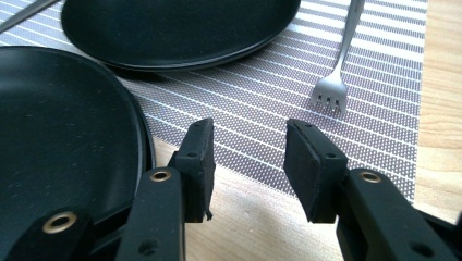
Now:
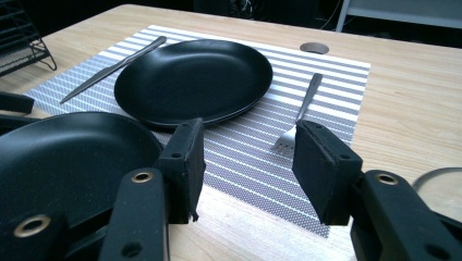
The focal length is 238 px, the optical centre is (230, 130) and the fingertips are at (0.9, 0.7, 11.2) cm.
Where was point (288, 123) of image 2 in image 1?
[324, 65]
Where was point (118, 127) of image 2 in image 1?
[64, 73]
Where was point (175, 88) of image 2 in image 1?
[157, 16]
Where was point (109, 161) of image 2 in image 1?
[52, 127]
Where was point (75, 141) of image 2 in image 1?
[0, 96]
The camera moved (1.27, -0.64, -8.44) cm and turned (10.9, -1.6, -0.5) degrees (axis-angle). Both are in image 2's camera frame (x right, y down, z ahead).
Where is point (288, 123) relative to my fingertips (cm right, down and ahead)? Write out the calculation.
In image 1: (324, 65)
Lens distortion: small
Corrected for the turn = (324, 65) rotated by (-10.9, 1.6, 0.5) degrees = (329, 112)
Parallax in x = 329 − 288 = 41 px
Pixels from centre = 329 − 230 = 99 px
Depth = (focal length × move right − pixels from centre × move ahead) ÷ parallax = (238 × 1.27 − 99 × (-8.44)) ÷ 41 = (302.26 − (-835.56)) ÷ 41 = 1137.82 ÷ 41 = 27.8 cm
Right of the camera = (x − centre x) × depth ÷ focal length = (288 − 230) × 27.8 ÷ 238 = 6.8 cm
Down from the camera = (y − centre y) × depth ÷ focal length = (123 − 130) × 27.8 ÷ 238 = -0.8 cm
Offset = (right, down, depth) − fingertips = (6.8, -0.8, 27.8) − (0.9, 0.7, 11.2) = (5.9, -1.5, 16.6) cm
Between the fingers? no
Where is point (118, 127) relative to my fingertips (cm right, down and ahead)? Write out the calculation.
In image 1: (64, 73)
Lens distortion: small
Corrected for the turn = (64, 73) rotated by (-10.9, 1.6, 0.5) degrees = (78, 119)
Parallax in x = 78 − 118 = -40 px
Pixels from centre = 78 − 230 = -152 px
Depth = (focal length × move right − pixels from centre × move ahead) ÷ parallax = (238 × 1.27 − (-152) × (-8.44)) ÷ (-40) = (302.26 − 1282.88) ÷ (-40) = -980.62 ÷ (-40) = 24.5 cm
Right of the camera = (x − centre x) × depth ÷ focal length = (118 − 230) × 24.5 ÷ 238 = -11.5 cm
Down from the camera = (y − centre y) × depth ÷ focal length = (127 − 130) × 24.5 ÷ 238 = -0.3 cm
Offset = (right, down, depth) − fingertips = (-11.5, -0.3, 24.5) − (0.9, 0.7, 11.2) = (-12.4, -1.0, 13.3) cm
Between the fingers? no
